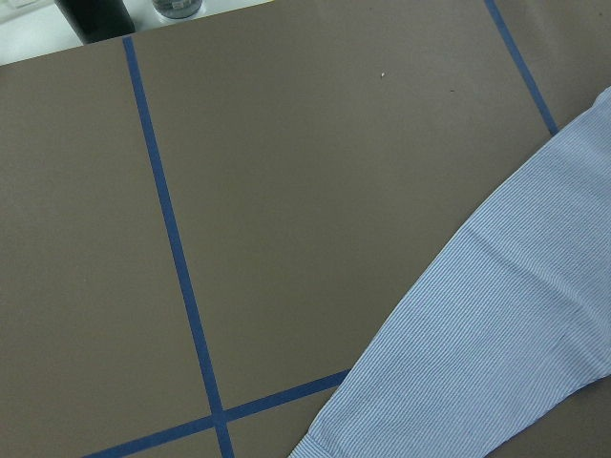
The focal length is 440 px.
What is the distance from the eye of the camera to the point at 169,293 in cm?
40.9

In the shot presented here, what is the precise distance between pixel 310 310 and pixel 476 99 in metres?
0.284

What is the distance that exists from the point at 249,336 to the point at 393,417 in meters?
0.144

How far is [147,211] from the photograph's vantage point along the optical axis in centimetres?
42.9

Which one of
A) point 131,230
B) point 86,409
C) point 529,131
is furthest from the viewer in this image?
point 529,131

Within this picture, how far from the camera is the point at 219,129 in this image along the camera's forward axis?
17.86 inches

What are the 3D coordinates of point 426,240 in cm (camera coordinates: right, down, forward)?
(11.6, 0.9, 42.9)

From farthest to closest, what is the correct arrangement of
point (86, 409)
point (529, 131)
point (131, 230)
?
point (529, 131), point (131, 230), point (86, 409)

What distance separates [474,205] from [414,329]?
0.455ft

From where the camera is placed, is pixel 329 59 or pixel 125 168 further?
pixel 329 59

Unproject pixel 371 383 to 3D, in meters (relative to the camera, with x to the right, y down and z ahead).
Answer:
(0.058, 0.133, 0.389)

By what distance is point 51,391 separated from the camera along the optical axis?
0.384 meters

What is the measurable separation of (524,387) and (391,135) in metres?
0.268

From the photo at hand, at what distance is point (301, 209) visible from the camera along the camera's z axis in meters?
0.434

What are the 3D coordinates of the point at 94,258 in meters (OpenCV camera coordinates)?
(-0.198, 0.025, 0.415)

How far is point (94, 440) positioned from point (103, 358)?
0.067 metres

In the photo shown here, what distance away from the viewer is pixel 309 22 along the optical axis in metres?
0.491

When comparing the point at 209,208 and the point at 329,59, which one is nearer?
the point at 209,208

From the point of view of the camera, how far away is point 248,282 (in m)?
0.413

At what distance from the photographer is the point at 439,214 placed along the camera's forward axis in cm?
43.7

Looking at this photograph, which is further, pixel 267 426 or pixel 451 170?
pixel 451 170

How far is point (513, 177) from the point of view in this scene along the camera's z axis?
44.7 cm

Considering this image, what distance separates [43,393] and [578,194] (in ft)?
1.754
